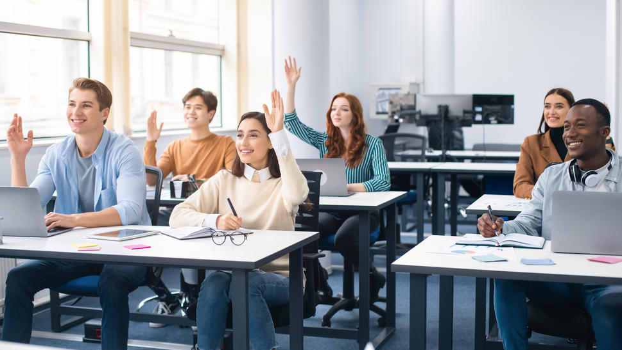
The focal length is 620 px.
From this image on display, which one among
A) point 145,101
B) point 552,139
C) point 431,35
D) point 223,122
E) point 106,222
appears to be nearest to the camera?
point 106,222

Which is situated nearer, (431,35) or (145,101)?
(145,101)

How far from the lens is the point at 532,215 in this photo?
2.57m

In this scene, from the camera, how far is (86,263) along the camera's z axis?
2.76m

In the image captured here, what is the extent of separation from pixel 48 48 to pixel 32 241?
8.28 feet

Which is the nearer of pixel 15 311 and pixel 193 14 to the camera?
pixel 15 311

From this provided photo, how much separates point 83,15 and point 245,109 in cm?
220

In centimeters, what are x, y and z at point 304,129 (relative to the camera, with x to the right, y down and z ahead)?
(-4, -31, 427)

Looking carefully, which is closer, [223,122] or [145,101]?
[145,101]

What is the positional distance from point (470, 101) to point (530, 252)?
3923 millimetres

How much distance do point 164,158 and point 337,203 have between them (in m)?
1.61

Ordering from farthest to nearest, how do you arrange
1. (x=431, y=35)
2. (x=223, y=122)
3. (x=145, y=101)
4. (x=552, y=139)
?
(x=431, y=35)
(x=223, y=122)
(x=145, y=101)
(x=552, y=139)

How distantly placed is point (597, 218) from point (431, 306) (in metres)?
2.14

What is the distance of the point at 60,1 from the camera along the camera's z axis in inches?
177

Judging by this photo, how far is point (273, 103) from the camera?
269 centimetres

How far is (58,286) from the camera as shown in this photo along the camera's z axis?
9.01ft

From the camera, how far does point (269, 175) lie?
2717 mm

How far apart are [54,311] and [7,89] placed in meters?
1.61

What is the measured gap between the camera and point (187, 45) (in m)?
5.92

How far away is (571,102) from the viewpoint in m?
3.73

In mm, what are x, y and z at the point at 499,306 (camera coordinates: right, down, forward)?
(670, 470, 2207)

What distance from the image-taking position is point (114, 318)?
8.13ft

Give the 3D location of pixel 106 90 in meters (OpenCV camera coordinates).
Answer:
(-0.97, -0.40, 2.93)
